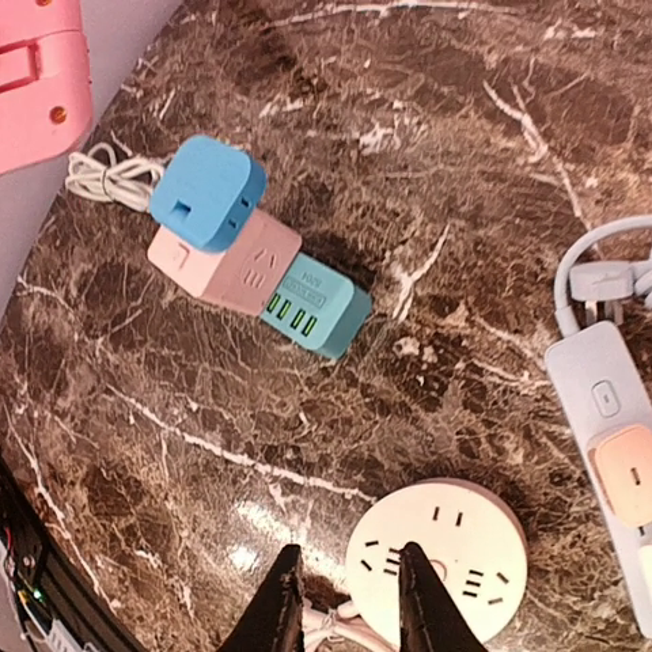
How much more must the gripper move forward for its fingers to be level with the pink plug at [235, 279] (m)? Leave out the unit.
0.181
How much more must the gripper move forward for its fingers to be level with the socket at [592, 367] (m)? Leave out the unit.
0.125
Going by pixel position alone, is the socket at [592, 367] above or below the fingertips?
Above
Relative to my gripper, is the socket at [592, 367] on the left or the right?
right
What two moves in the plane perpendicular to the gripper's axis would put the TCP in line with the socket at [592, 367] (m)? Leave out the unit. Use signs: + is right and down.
0.124, 0.025
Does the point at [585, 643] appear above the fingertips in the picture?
No
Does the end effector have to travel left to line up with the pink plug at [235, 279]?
Yes
